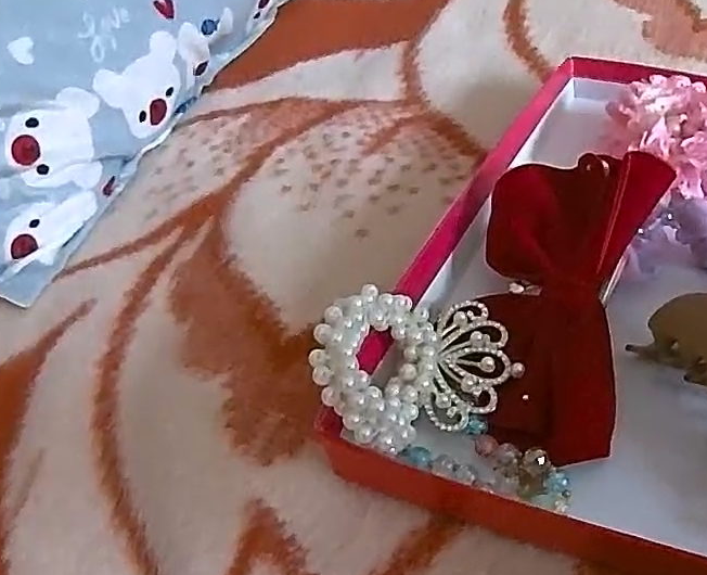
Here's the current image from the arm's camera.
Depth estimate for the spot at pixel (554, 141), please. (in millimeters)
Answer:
347
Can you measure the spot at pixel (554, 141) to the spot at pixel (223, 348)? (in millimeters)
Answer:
204
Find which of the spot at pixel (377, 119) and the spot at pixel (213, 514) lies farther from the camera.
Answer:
spot at pixel (377, 119)
